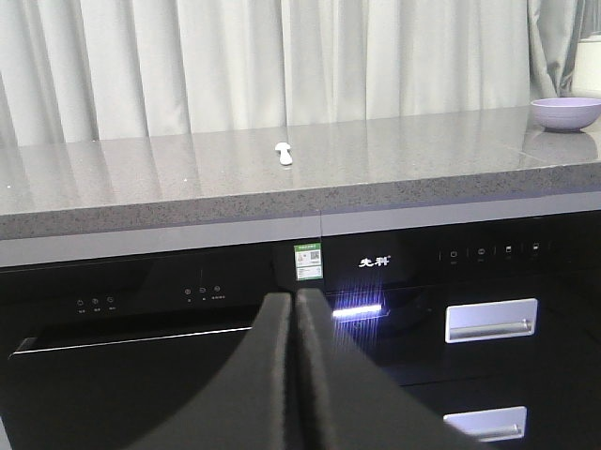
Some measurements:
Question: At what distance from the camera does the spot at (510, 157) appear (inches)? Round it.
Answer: Roughly 32 in

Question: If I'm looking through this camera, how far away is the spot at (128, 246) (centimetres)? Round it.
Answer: Roughly 75 cm

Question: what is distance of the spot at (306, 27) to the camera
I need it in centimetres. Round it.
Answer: Roughly 126 cm

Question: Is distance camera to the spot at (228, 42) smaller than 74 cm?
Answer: No

